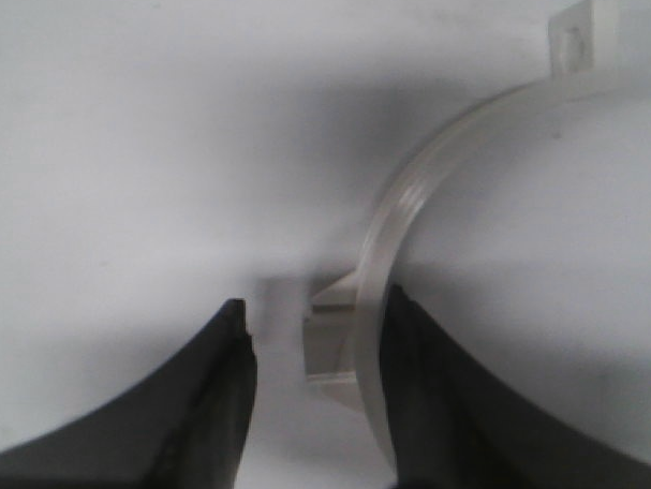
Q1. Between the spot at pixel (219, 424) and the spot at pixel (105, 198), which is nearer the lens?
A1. the spot at pixel (219, 424)

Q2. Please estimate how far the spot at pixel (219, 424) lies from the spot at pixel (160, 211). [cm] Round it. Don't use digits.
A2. seven centimetres

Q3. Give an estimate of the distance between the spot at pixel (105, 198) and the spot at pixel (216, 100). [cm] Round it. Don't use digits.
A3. four centimetres

